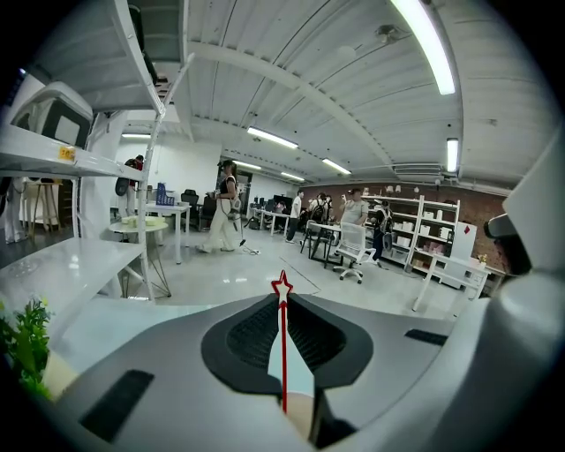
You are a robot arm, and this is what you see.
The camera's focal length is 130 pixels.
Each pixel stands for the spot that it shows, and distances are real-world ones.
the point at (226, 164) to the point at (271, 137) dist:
1.29m.
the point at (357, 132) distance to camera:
2.12m.
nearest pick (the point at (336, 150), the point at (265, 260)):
The point at (265, 260).
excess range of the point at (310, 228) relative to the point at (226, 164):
0.85m.
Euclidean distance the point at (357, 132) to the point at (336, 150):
1.31m.
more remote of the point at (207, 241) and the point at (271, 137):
The point at (271, 137).
